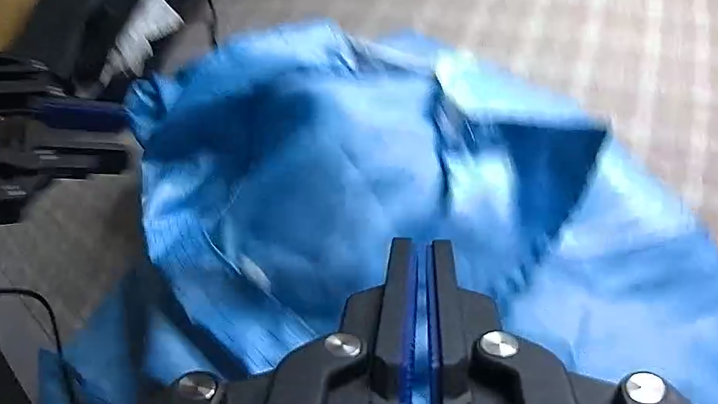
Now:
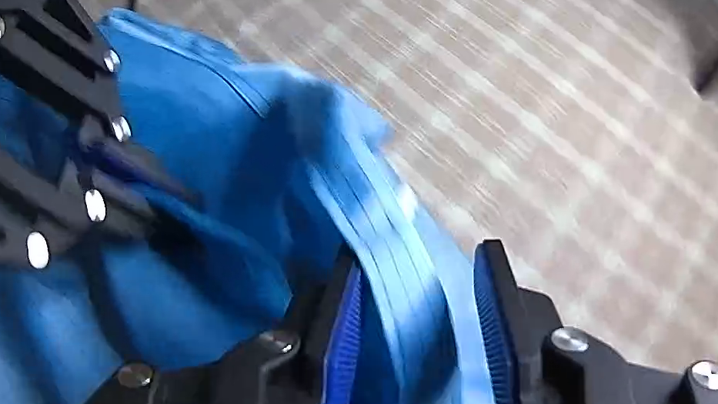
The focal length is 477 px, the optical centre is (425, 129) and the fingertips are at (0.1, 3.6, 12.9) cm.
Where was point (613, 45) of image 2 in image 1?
out of view
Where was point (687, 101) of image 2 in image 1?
out of view
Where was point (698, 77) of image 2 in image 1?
out of view
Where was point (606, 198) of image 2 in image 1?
[670, 60]
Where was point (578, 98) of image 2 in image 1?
[611, 6]
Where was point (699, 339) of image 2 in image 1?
out of view
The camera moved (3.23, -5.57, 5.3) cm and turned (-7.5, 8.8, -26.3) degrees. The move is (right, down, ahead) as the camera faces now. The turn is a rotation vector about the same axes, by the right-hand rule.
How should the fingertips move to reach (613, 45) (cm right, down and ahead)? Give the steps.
In image 1: out of view, so can't triangulate
Depth ≈ 30.0 cm
Right of the camera ≈ 12.7 cm
Down from the camera ≈ -5.6 cm
Offset = (right, down, depth) − fingertips = (12.7, -5.6, 30.0) − (0.1, 3.6, 12.9) = (12.6, -9.2, 17.1) cm
Would closing now pinch that exact spot? no
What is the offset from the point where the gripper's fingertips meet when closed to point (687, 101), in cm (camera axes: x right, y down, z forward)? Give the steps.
In image 1: out of view, so can't triangulate
Depth ≈ 28.4 cm
Right of the camera ≈ 17.5 cm
Down from the camera ≈ -1.8 cm
Offset = (right, down, depth) − fingertips = (17.5, -1.8, 28.4) − (0.1, 3.6, 12.9) = (17.4, -5.4, 15.5) cm
Would closing now pinch that exact spot? no
